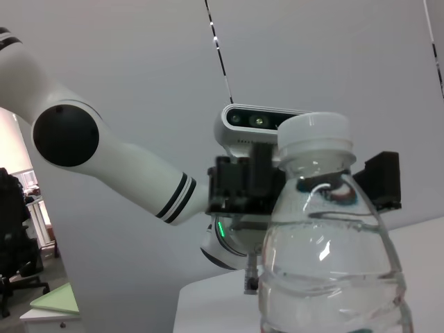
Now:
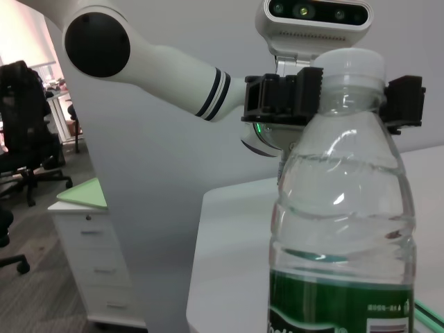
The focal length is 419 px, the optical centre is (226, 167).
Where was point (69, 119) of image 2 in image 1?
[48, 223]
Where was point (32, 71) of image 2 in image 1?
[13, 177]
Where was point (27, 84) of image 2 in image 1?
[6, 190]
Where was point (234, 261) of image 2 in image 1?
out of view
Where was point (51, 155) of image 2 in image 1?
[29, 261]
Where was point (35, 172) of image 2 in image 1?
[11, 280]
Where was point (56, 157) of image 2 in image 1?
[34, 262]
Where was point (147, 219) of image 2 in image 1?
[120, 322]
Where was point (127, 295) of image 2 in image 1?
out of view
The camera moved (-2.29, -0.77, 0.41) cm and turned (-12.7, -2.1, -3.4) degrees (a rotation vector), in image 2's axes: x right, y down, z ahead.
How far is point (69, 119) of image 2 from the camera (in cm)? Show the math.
Same point in image 1: (48, 223)
Lens distortion: small
Corrected for the turn = (48, 223) rotated by (12.7, 2.1, 3.4) degrees = (66, 120)
Shift in x = 66 - 69 = -3 px, too small to triangulate
Estimated depth ~ 548.4 cm
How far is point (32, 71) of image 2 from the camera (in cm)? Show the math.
Same point in image 1: (13, 177)
Lens distortion: small
Corrected for the turn = (13, 177) rotated by (12.7, 2.1, 3.4) degrees = (30, 71)
Shift in x = 30 - 32 = -2 px, too small to triangulate
Estimated depth ~ 360.5 cm
